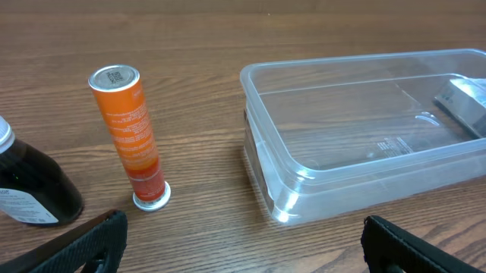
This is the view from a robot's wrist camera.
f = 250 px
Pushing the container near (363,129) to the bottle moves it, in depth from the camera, closer
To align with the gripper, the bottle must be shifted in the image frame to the right.
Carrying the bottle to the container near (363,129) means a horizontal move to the right in the frame.
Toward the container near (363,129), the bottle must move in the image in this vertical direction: up.
